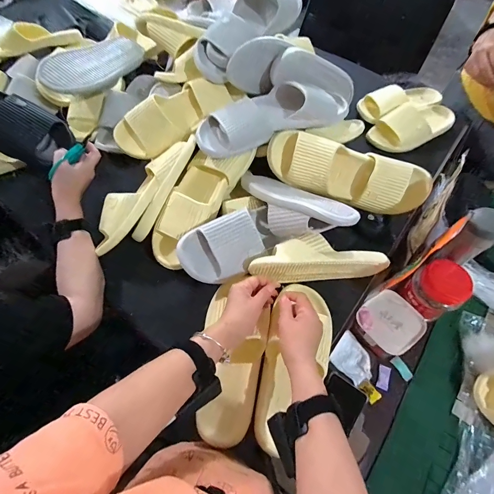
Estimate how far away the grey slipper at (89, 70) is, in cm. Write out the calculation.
Opposite edges: (36, 79), (144, 51)
Physical span across the line of sight ≈ 28.1 cm
Span in pixels = √((144 - 36)² + (79 - 51)²) = 112 px
Focal length ≈ 310 px
Distance from the camera = focal length · physical span / span in pixels = 310 · 28.1 / 112 = 77.8 cm
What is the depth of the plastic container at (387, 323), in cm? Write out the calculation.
Opposite edges: (366, 300), (412, 347)
Physical span across the line of sight ≈ 13.4 cm
Span in pixels = √((412 - 366)² + (347 - 300)²) = 66 px
Distance from the camera = focal length · physical span / span in pixels = 310 · 13.4 / 66 = 62.9 cm
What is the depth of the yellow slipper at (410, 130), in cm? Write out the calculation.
Opposite edges: (374, 147), (446, 107)
Physical span across the line of sight ≈ 21.1 cm
Span in pixels = √((446 - 374)² + (147 - 107)²) = 82 px
Distance from the camera = focal length · physical span / span in pixels = 310 · 21.1 / 82 = 79.8 cm
